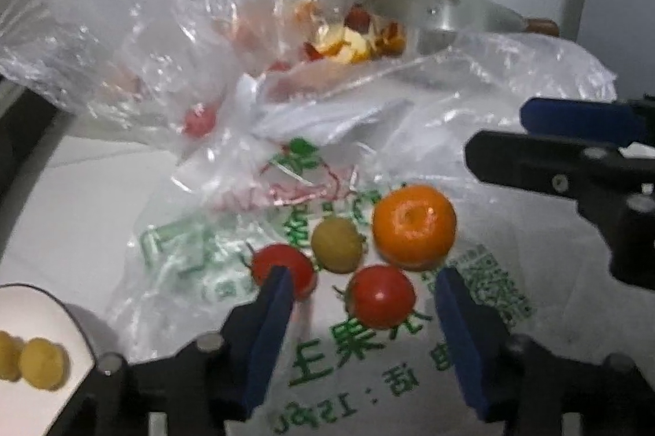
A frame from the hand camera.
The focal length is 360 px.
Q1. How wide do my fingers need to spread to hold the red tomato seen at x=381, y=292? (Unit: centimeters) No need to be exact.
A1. 3 centimeters, roughly.

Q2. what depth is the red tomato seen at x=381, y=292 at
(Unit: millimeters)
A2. Somewhere near 141 millimeters.

